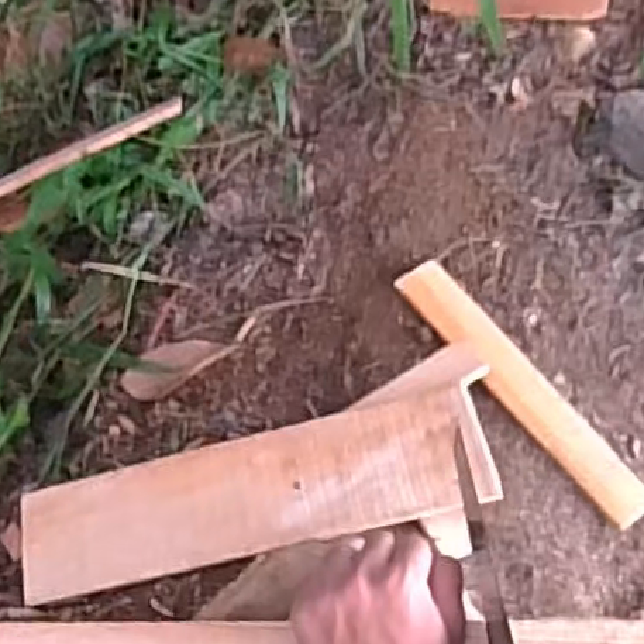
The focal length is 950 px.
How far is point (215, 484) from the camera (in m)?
0.79
